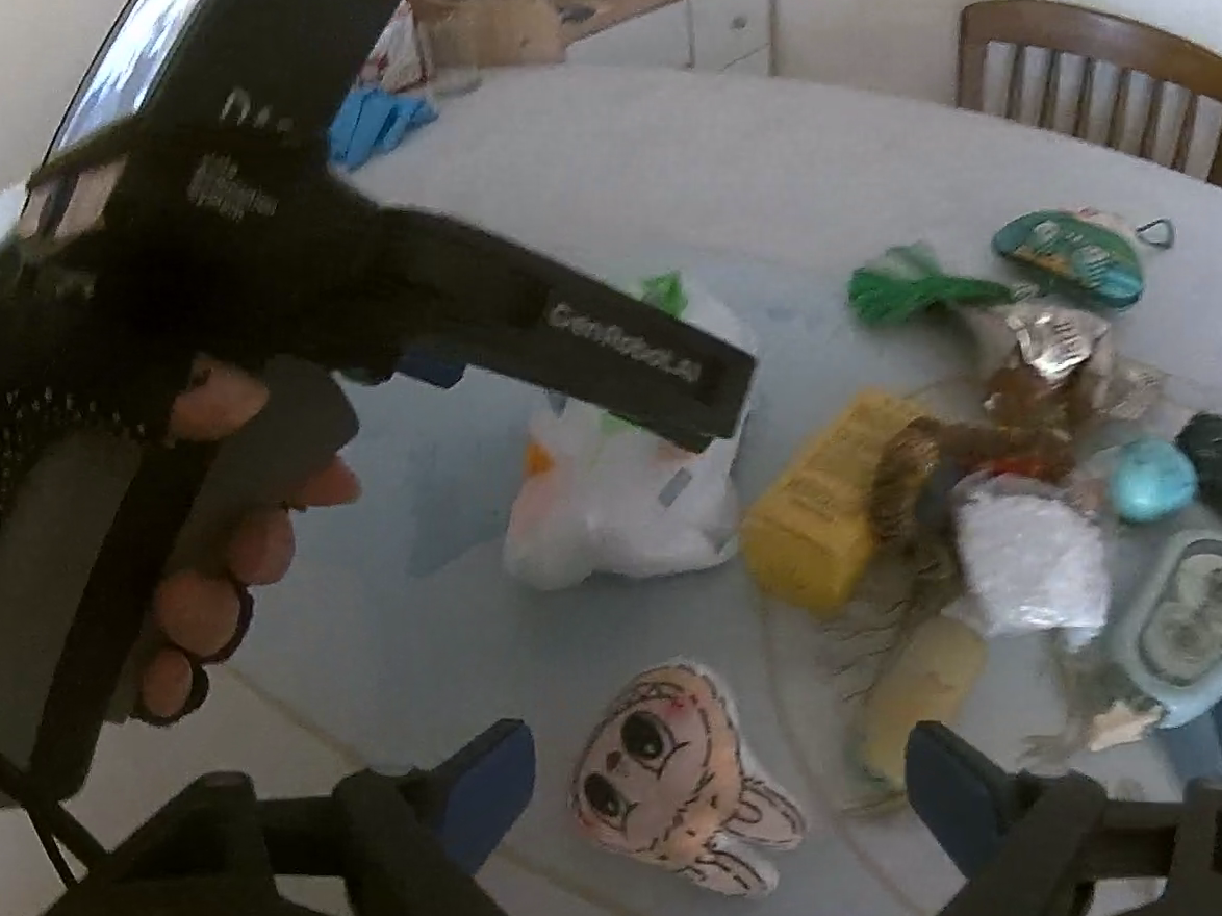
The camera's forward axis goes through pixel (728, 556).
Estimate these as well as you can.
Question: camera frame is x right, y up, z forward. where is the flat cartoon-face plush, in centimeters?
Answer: (-1.0, -5.7, 16.9)

